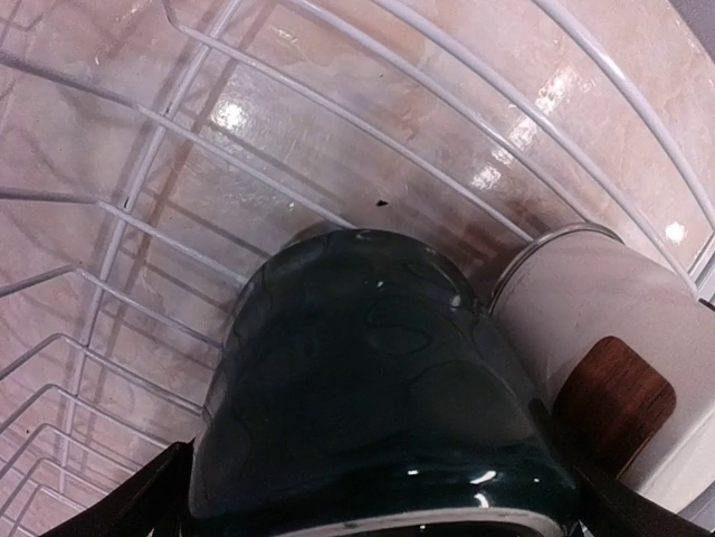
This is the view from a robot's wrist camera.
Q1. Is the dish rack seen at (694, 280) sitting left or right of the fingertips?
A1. Right

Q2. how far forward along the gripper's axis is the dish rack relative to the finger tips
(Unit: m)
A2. 0.092m

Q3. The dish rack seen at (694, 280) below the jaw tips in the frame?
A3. No

